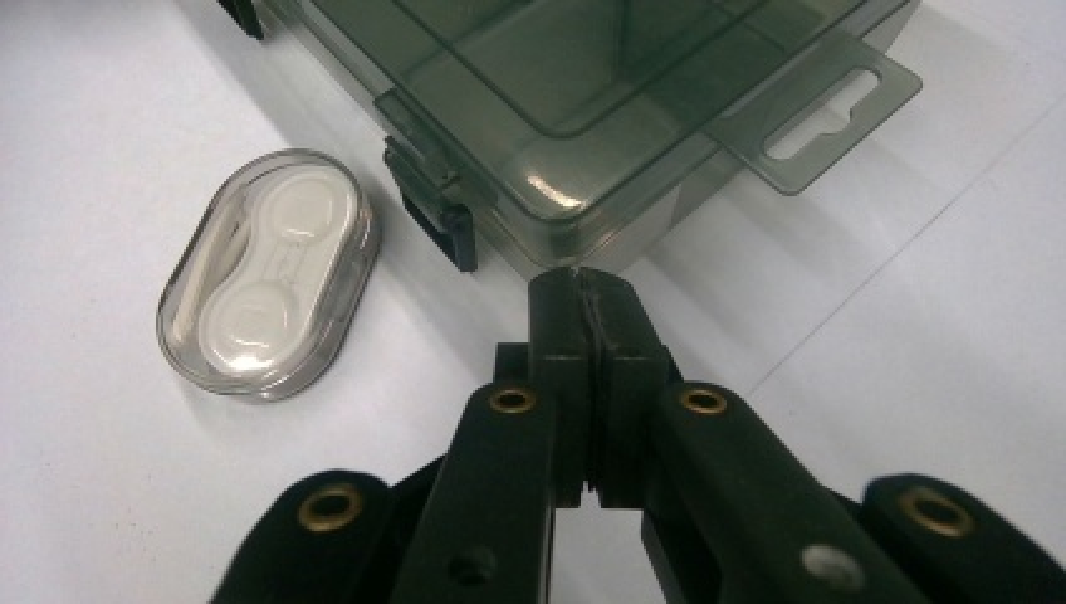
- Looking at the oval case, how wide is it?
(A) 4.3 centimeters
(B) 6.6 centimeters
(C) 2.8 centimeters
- A
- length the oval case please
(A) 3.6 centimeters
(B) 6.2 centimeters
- B
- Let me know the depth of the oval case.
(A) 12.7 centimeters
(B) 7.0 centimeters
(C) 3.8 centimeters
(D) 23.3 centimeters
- A
